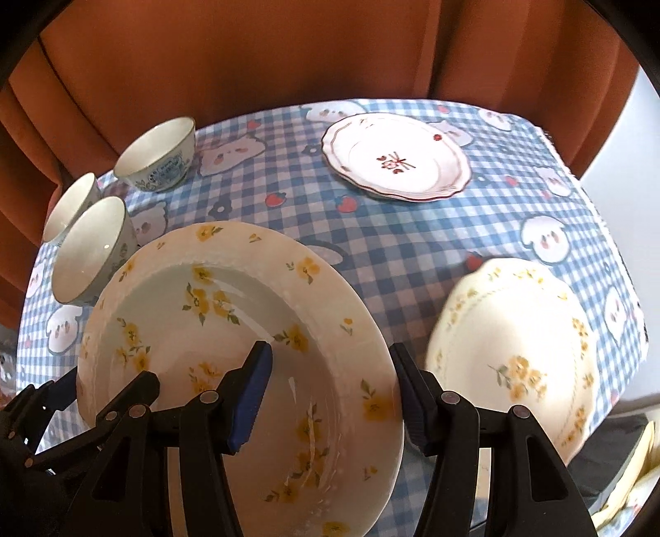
Please report the distance between the lens and the surface at (496, 383). Give it in cm. Round it. Approx. 17 centimetres.
Which one is more distant from the lens: the surface at (354, 280) or the surface at (162, 189)? The surface at (162, 189).
Tell me the distance from the viewpoint to the surface at (162, 456). Give it in cm. Round it. Approx. 6 centimetres.
What's the camera's distance to the surface at (130, 305) in cm? Round it. Approx. 12 centimetres.
What's the depth of the surface at (272, 175) in this frame in cm? Round it. Approx. 28 centimetres.
Could you estimate how far the surface at (293, 103) is from the camera in cm? Round it. Approx. 35 centimetres.
How far off is the surface at (272, 175) from the surface at (162, 189) in cm? Round it. Approx. 15 centimetres.
